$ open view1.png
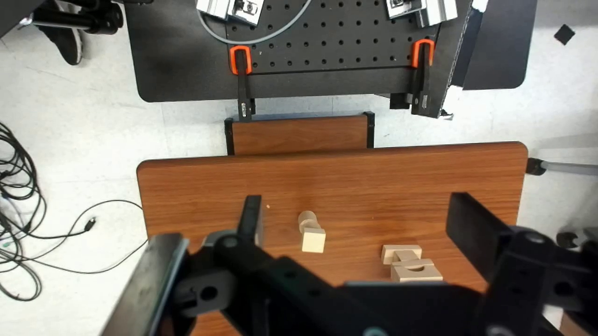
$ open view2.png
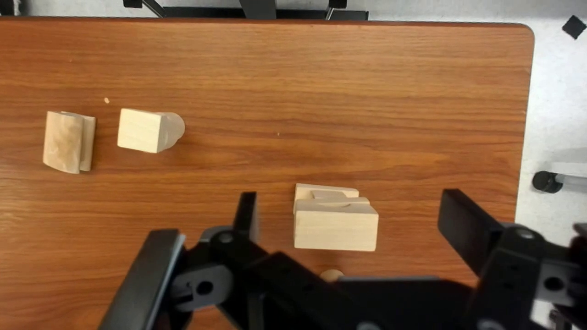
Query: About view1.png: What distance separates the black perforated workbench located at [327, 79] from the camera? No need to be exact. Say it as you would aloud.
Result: fifty-two centimetres
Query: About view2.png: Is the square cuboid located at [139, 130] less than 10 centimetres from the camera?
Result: no
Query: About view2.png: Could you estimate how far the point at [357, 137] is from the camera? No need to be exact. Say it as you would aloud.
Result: thirty-four centimetres
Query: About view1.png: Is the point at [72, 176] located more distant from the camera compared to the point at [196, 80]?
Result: yes
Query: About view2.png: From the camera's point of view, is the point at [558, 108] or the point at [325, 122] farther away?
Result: the point at [558, 108]
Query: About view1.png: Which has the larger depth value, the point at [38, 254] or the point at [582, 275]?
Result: the point at [38, 254]
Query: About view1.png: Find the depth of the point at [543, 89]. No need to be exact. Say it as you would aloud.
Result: one hundred thirty centimetres
